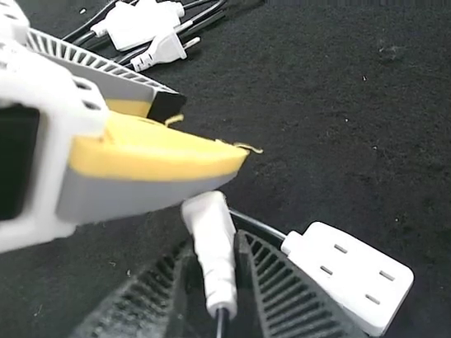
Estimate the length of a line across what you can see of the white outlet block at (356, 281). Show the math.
Actual size ~ 5.8 cm
Endpoints: (283, 239), (399, 307)
Size in pixels = sqrt((399 - 283)**2 + (307 - 239)**2) = 134 px
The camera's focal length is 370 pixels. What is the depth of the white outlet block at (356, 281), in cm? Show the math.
Distance from the camera = focal length * actual size / size in pixels = 370 * 5.8 / 134 = 16.0 cm
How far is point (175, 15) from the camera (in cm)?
27.1
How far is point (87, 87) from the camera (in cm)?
9.0
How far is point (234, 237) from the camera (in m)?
0.129
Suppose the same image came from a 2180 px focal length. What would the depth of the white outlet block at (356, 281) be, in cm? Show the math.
Distance from the camera = focal length * actual size / size in pixels = 2180 * 5.8 / 134 = 94.4 cm
